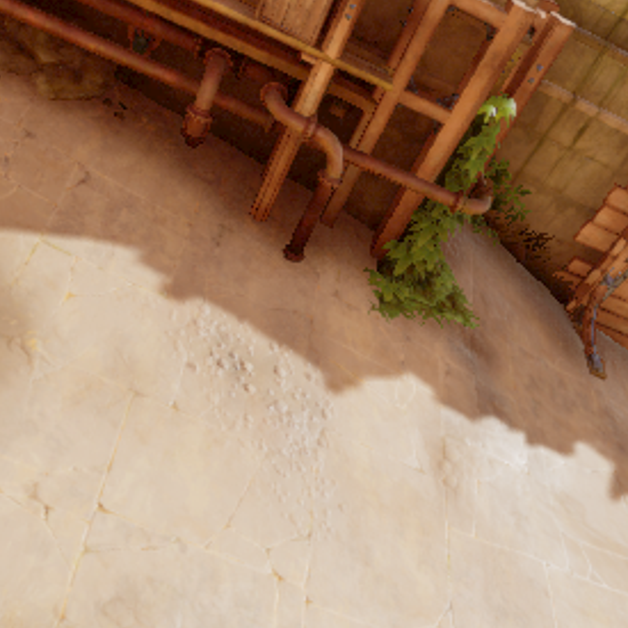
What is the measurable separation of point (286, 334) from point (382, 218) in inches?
85.1

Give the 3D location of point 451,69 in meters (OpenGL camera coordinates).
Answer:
(1.35, 2.39, -7.34)

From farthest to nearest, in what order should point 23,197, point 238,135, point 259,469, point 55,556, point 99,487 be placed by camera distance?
point 238,135 > point 23,197 > point 259,469 > point 99,487 > point 55,556

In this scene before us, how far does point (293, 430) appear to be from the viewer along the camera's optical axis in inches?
248

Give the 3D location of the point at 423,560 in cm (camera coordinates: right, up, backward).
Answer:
(95, -214, -617)

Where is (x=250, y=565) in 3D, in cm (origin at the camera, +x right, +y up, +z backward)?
(-47, -185, -525)

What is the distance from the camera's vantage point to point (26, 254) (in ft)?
19.6

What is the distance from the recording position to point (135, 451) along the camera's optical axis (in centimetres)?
536

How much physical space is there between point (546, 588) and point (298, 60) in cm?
549

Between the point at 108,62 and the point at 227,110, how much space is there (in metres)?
1.22

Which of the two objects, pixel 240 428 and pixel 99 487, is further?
pixel 240 428

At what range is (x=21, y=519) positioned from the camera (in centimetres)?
455

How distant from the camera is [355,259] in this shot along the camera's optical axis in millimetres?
8130

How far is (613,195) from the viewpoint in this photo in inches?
393

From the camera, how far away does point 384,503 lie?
6.35m

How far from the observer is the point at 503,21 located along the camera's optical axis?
267 inches

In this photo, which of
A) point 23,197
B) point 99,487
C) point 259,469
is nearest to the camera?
point 99,487

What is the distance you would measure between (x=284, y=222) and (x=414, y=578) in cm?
385

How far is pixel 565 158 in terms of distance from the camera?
32.4ft

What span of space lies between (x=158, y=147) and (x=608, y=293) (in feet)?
22.3

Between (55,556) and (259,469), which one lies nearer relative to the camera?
(55,556)

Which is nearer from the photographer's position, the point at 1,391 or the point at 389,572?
the point at 1,391

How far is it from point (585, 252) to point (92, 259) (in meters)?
7.36
